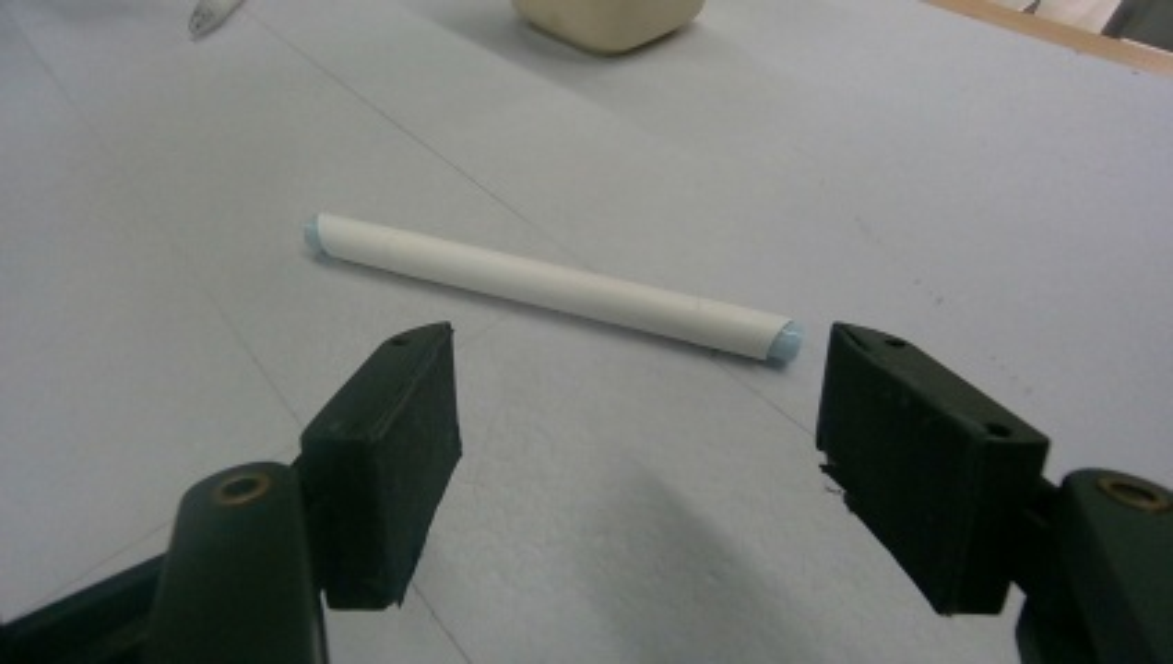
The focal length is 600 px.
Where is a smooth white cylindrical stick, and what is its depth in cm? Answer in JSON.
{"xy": [549, 291], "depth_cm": 17.0}
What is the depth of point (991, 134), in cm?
25.0
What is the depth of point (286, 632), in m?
0.047
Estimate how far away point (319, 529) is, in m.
0.067
